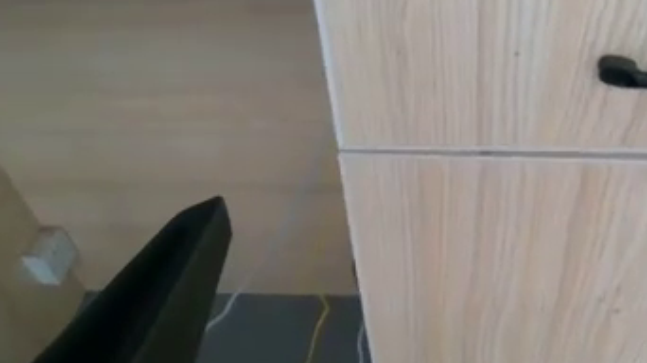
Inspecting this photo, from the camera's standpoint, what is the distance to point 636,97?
35.1 centimetres

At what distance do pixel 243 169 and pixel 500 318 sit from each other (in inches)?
28.05

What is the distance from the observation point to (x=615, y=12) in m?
0.32

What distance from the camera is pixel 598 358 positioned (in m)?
0.55

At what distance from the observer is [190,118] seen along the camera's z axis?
3.628ft

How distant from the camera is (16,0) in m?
1.02

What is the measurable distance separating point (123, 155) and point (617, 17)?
1007 mm

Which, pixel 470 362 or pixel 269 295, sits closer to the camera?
pixel 470 362

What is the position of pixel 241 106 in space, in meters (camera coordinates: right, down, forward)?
(-0.125, -0.117, 1.067)

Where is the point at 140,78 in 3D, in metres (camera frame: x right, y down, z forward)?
(-0.277, -0.158, 1.072)

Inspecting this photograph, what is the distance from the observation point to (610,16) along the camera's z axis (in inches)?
12.68

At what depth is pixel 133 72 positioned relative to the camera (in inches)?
42.09

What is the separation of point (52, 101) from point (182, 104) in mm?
223

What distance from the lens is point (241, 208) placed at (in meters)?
1.23

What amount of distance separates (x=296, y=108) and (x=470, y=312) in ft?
1.94

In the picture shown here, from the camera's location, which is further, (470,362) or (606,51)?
(470,362)

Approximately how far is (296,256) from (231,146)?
286 mm

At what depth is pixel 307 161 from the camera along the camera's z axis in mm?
1116

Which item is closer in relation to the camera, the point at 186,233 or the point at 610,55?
the point at 186,233

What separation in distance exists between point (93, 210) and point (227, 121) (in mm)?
392

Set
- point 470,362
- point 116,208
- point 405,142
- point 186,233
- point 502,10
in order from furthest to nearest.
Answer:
point 116,208 > point 470,362 > point 405,142 > point 502,10 > point 186,233

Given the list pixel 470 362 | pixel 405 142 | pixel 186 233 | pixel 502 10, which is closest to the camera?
pixel 186 233

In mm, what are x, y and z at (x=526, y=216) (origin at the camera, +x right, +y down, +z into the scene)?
(145, 24, 433)
